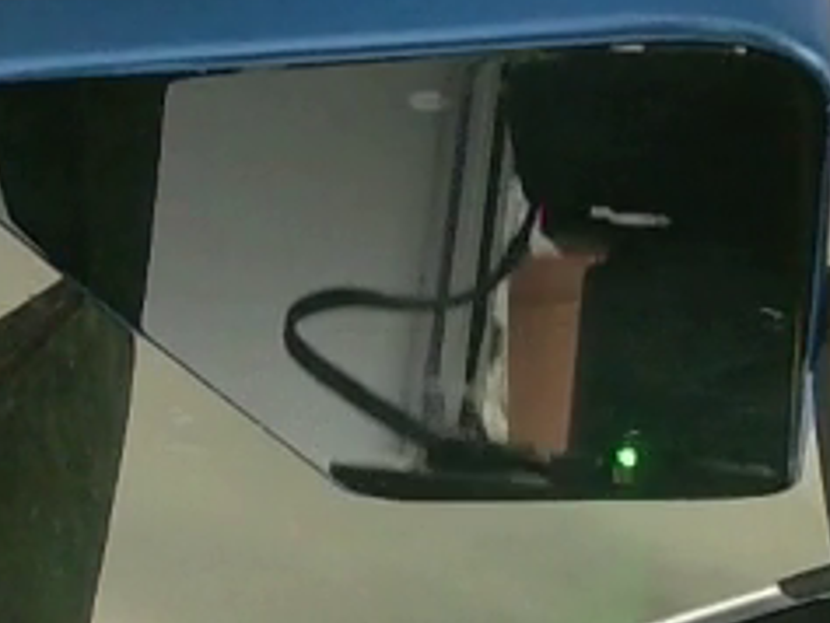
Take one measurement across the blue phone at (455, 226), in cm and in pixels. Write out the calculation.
Real size ≈ 7.2 cm
Edge pixels: (28, 245), (829, 211)
Size in pixels = √((829 − 28)² + (245 − 211)²) = 802 px
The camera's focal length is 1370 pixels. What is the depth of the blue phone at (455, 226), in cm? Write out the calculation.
Distance from the camera = focal length × real size / size in pixels = 1370 × 7.2 / 802 = 12.3 cm
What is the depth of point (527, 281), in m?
0.13
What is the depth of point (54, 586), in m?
0.12
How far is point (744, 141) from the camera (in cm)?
10.7
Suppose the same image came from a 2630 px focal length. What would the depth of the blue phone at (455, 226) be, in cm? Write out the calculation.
Distance from the camera = focal length × real size / size in pixels = 2630 × 7.2 / 802 = 23.6 cm
